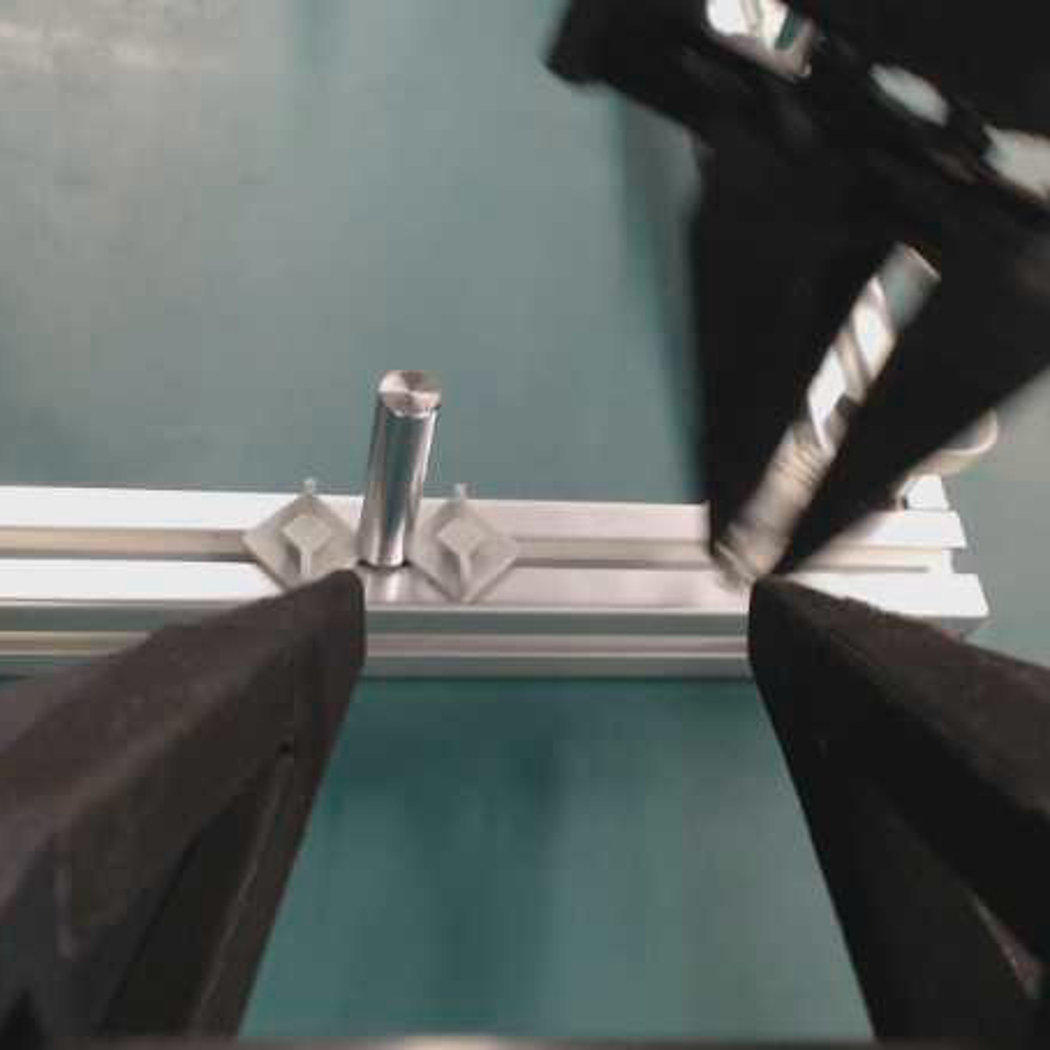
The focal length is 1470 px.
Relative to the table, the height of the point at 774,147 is 14.6 centimeters.
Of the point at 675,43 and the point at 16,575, the point at 16,575 is lower.
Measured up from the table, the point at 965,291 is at 14.8 centimeters.
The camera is 29.2 centimeters above the table.
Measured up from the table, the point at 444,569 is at 3.0 centimeters.
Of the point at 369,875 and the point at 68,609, the point at 369,875 is lower.
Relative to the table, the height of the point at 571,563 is 2.4 centimeters.
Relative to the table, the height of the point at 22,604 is 2.5 centimeters.
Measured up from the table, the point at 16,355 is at 0.0 centimeters.
